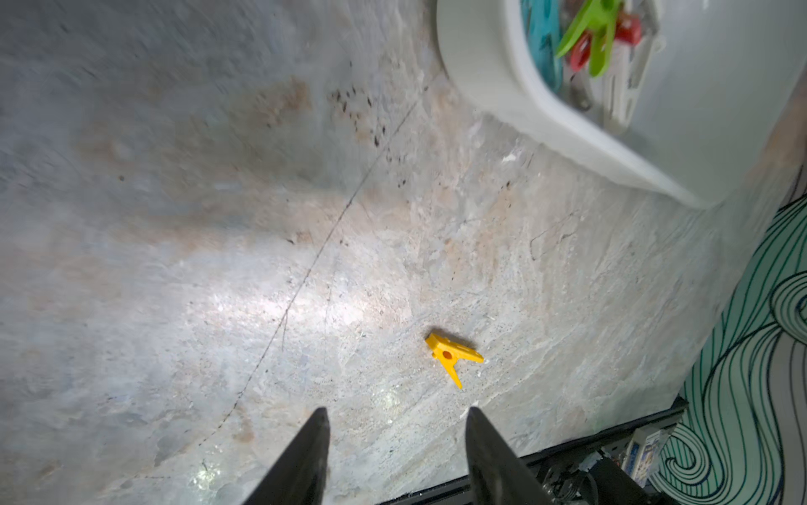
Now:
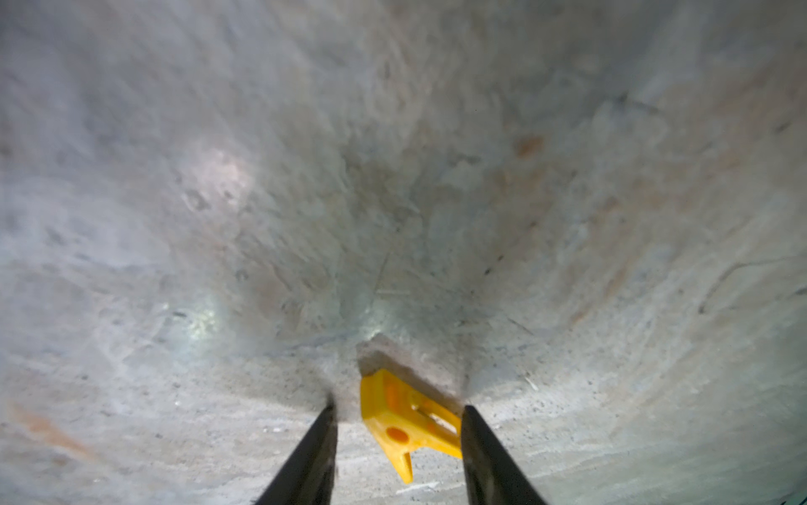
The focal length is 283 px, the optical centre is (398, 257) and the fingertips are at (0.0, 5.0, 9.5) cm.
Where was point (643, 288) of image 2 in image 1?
[506, 261]
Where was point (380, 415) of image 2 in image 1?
[437, 346]
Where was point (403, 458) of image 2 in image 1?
[453, 369]
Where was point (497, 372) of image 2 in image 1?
[474, 317]
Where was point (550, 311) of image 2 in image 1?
[479, 283]
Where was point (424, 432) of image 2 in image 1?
[457, 350]
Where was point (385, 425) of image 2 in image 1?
[440, 351]
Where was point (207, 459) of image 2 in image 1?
[370, 418]
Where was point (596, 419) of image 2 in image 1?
[531, 325]
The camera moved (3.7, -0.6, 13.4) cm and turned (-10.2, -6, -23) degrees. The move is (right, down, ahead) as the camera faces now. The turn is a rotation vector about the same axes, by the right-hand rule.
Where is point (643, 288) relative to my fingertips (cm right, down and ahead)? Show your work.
Same point in image 1: (506, 261)
Lens distortion: small
Without the rotation = (506, 261) rotated by (10.2, 6, 23) degrees = (540, 261)
Disparity in x = 540 - 643 = -103 px
Pixels from centre = 540 - 398 = 142 px
Depth = (focal length * move right - pixels from centre * move ahead) / disparity = (283 * 3.7 - 142 * 13.4) / (-103) = (1047.1 - 1902.8) / (-103) = -855.7 / (-103) = 8.3 cm
Right of the camera = (x - centre x) * depth / focal length = (643 - 398) * 8.3 / 283 = 7.2 cm
Down from the camera = (y - centre y) * depth / focal length = (288 - 257) * 8.3 / 283 = 0.9 cm
Offset = (right, down, depth) - fingertips = (7.2, 0.9, 8.3) - (0.0, 5.0, 9.5) = (7.2, -4.1, -1.2) cm
Between the fingers? no
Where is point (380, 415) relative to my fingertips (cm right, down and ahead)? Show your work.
Same point in image 1: (437, 346)
Lens distortion: small
Without the rotation = (437, 346) rotated by (10.2, 6, 23) degrees = (437, 309)
Disparity in y = 309 - 415 = -106 px
Pixels from centre = 309 - 257 = 52 px
Depth = (focal length * move down - pixels from centre * move ahead) / disparity = (283 * (-0.6) - 52 * 13.4) / (-106) = (-169.8 - 696.8) / (-106) = -866.6 / (-106) = 8.2 cm
Right of the camera ≈ -0.5 cm
Down from the camera ≈ 4.3 cm
Offset = (right, down, depth) - fingertips = (-0.5, 4.3, 8.2) - (0.0, 5.0, 9.5) = (-0.5, -0.7, -1.3) cm
Between the fingers? maybe
